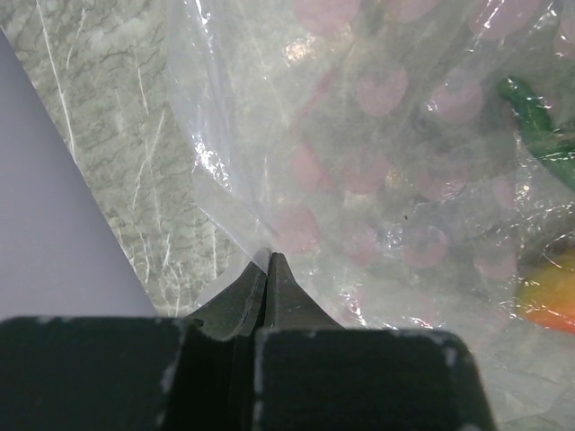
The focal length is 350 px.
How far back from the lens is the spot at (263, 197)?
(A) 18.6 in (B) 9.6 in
(B) 9.6 in
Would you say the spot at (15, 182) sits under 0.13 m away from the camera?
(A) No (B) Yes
(A) No
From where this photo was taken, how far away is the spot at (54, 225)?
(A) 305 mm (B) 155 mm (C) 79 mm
(A) 305 mm
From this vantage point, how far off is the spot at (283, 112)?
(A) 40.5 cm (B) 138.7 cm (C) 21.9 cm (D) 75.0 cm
(C) 21.9 cm
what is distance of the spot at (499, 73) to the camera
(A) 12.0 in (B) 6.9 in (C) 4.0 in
(B) 6.9 in
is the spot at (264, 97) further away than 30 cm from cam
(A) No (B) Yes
(A) No
